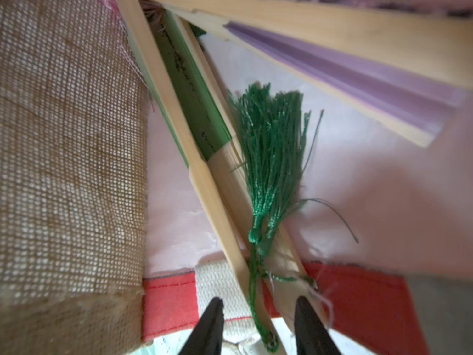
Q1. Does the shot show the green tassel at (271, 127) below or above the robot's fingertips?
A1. Above

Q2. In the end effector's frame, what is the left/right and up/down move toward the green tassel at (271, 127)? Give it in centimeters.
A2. right by 0.6, then up by 6.1

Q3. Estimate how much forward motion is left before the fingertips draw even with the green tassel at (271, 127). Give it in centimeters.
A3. 5.8

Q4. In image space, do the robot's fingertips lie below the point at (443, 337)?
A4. No

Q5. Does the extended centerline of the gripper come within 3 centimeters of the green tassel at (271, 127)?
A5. No

